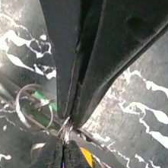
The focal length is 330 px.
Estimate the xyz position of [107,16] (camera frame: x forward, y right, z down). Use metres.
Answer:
(0.092, 0.006, -0.018)

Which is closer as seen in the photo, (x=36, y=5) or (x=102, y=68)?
(x=102, y=68)

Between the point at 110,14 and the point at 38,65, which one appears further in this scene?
the point at 38,65

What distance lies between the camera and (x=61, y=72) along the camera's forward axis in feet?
0.414

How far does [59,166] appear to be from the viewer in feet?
0.347

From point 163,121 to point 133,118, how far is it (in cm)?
2.5

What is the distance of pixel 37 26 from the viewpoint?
9.67 inches

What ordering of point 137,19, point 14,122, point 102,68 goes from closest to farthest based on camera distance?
1. point 137,19
2. point 102,68
3. point 14,122

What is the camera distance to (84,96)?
5.14 inches

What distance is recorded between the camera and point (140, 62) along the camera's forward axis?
0.261 metres

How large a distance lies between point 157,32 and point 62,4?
28mm

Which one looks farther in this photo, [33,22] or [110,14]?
[33,22]

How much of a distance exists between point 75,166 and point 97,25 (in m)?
0.045

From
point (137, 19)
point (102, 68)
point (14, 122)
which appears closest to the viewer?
point (137, 19)

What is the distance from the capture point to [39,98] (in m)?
0.239

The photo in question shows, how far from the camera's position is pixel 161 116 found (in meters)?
0.261

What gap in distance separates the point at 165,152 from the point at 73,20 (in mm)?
186

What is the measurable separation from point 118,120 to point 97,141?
0.075ft

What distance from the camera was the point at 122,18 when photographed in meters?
0.090

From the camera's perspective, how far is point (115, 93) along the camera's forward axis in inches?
9.99

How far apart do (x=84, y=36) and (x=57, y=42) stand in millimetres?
11

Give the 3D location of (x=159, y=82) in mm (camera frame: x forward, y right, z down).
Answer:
(264, 60, -1)

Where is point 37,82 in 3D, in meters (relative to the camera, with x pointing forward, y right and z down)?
(0.241, -0.034, -0.001)
